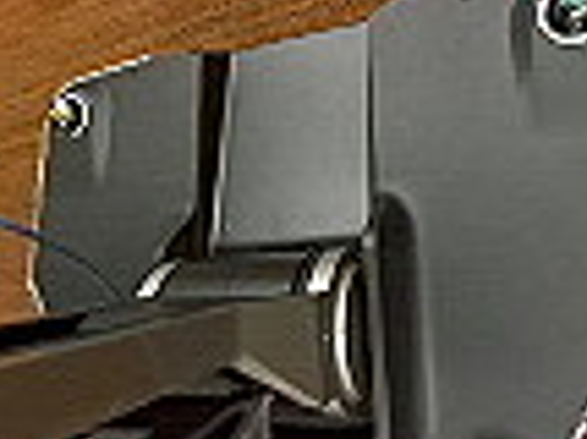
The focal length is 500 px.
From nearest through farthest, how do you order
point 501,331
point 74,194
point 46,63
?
point 501,331
point 74,194
point 46,63

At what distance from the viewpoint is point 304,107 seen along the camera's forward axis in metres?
0.52

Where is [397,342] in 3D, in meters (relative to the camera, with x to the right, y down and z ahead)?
(0.080, 0.095, 0.375)

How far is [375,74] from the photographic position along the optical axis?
0.44 meters

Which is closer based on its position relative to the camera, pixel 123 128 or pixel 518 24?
pixel 518 24

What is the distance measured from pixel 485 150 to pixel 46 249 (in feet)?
1.61

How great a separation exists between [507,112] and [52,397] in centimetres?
36.1

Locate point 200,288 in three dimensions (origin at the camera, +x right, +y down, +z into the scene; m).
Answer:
(-0.069, 0.051, 0.384)

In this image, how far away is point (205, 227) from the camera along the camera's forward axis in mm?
514

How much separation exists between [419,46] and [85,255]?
0.41m

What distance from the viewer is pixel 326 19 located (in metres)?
0.74

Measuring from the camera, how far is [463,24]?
41.4 cm

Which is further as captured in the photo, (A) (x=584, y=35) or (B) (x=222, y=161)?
(B) (x=222, y=161)

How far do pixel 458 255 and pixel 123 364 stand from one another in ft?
0.88

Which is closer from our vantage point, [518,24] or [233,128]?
[518,24]

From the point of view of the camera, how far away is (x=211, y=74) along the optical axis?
21.64 inches

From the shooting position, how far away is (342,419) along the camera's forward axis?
408 millimetres

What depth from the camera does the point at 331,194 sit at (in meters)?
0.47

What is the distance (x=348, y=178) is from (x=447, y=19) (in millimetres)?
168

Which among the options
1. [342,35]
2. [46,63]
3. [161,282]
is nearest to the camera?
[161,282]

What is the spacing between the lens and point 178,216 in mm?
516

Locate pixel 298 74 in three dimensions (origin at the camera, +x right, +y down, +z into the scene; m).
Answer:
(0.007, -0.156, 0.531)

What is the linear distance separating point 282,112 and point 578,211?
1.000 ft
